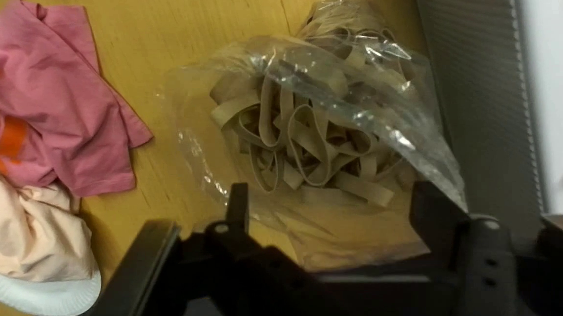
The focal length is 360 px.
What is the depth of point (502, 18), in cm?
20.0
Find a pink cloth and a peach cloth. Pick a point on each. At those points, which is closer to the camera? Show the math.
Pink cloth: at (56, 128), depth ≈ 36.9 cm
Peach cloth: at (23, 238), depth ≈ 41.8 cm
Depths: 36.9 < 41.8
Closer: pink cloth
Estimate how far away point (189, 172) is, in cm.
43.8
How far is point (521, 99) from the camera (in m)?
0.21
